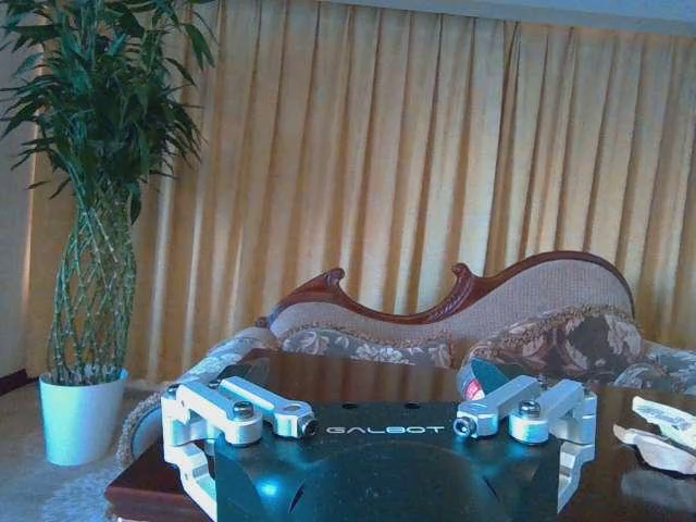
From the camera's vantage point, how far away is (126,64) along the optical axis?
1776 mm

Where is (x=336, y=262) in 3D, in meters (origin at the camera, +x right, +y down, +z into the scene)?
(-0.072, -0.019, 2.436)

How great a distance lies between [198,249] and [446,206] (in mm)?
1440

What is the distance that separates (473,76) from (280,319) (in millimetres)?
1728

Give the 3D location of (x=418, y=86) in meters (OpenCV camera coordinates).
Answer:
(0.390, -1.017, 2.415)

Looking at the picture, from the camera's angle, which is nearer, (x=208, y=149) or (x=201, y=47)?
(x=201, y=47)

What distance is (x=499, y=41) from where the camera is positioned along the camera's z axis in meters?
2.390

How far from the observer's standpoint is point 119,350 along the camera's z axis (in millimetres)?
1865

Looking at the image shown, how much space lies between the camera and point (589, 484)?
0.431m

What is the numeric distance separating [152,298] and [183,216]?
50.2 cm

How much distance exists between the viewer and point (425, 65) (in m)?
2.409

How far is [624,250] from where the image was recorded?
246.7cm

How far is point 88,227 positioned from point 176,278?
29.14 inches

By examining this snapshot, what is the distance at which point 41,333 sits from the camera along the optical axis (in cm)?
245.4

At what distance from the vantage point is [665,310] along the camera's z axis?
245.6 centimetres

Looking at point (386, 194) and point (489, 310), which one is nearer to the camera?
point (489, 310)

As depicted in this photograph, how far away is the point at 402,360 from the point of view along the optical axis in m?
1.679

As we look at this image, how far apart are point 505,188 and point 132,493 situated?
245.2 centimetres

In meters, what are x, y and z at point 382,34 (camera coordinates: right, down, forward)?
(0.186, -1.309, 2.404)

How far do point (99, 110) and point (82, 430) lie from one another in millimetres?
1283

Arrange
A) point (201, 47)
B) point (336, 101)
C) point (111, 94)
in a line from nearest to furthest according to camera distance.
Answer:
point (111, 94)
point (201, 47)
point (336, 101)

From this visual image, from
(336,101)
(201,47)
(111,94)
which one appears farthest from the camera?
(336,101)

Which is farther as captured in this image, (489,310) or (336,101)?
(336,101)
